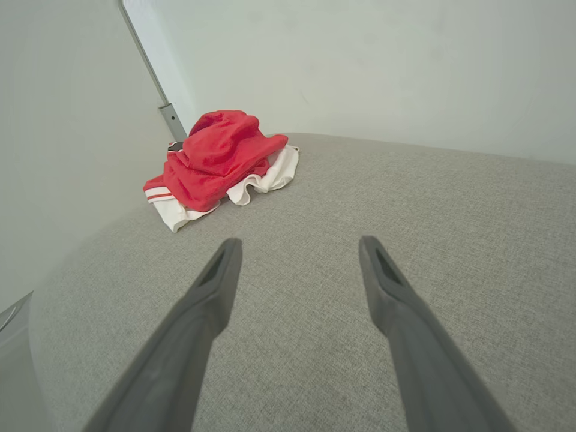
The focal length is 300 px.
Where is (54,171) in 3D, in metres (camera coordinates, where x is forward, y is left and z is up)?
(0.861, 0.655, 0.125)

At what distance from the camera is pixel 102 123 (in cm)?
91.6

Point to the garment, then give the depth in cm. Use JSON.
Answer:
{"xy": [220, 159], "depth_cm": 38.8}

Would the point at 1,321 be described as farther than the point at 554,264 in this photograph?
Yes

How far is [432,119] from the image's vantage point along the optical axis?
512mm

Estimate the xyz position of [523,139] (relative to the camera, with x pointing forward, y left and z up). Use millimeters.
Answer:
(422, -363, 120)

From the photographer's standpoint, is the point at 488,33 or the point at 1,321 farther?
the point at 1,321

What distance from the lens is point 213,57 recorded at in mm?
869

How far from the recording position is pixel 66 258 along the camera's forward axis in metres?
0.432

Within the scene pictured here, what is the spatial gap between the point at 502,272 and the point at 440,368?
0.163m

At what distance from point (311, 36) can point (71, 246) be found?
35.45 inches

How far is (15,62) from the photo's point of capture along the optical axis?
76.1 centimetres

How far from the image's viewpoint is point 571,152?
0.383 meters

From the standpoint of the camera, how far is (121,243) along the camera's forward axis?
0.390 metres

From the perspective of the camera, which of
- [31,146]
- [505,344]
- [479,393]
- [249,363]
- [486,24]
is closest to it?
[479,393]

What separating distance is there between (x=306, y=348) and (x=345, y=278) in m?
0.060

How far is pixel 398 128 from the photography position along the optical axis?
0.570m

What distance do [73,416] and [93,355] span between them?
50 millimetres
